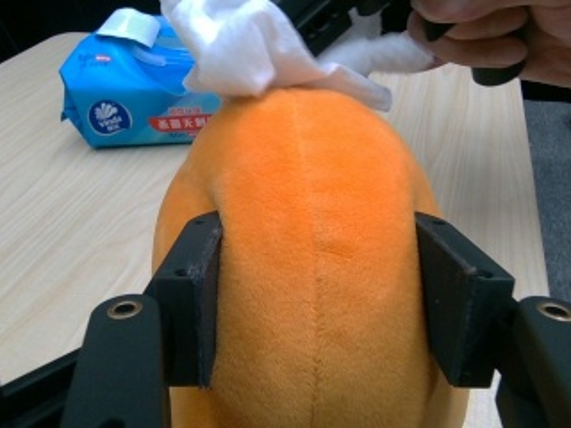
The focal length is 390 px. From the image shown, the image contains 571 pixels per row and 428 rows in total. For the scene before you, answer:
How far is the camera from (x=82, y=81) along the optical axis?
28.6 cm

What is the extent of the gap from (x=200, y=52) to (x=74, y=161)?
0.813 feet

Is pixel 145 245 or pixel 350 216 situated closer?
pixel 350 216

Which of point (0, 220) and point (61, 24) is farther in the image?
point (61, 24)

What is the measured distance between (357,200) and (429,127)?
252 mm

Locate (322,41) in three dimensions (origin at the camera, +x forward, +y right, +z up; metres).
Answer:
(0.138, 0.013, 0.062)

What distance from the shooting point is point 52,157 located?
32.2 centimetres

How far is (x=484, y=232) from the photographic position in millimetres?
230

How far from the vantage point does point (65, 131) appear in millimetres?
353

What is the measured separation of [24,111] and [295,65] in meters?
0.38

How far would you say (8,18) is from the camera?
1.19 meters

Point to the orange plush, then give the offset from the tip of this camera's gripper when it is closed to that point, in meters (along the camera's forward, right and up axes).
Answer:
[313,222], offset (-0.028, -0.002, 0.006)

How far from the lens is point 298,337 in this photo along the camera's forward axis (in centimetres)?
7.6

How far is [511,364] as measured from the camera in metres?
0.07

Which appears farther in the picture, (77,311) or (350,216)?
(77,311)

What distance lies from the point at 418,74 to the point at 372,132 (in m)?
0.31

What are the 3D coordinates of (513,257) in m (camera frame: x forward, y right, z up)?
(0.216, 0.127, -0.024)

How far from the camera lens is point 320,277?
0.263ft
